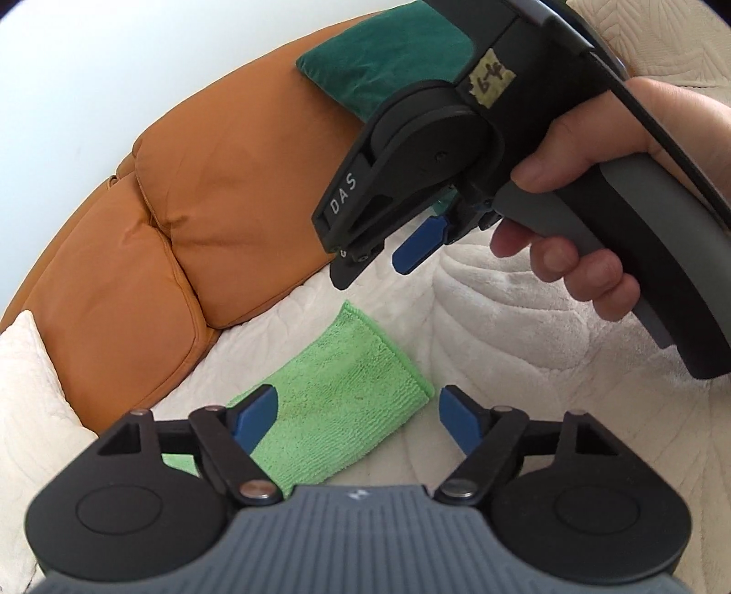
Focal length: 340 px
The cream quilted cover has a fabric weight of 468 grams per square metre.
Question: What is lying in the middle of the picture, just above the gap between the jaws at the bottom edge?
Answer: A light green cloth

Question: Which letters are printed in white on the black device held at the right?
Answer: DAS

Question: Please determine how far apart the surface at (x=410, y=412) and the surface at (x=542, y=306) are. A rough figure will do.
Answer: 9 cm

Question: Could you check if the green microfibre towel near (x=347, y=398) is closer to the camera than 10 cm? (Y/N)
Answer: N

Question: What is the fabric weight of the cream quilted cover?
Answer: 468 grams per square metre

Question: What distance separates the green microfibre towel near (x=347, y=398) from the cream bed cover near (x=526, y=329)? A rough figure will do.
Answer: 11 cm

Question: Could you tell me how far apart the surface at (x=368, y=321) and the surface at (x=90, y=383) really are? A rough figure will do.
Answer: 46 cm

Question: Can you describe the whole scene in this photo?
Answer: A light green cloth lies on a cream quilted cover, with orange-brown cushions and a dark green cushion behind it. A hand at the right holds a black gripper device over the cover. The blue-tipped jaws of another dark gripper show at the bottom.

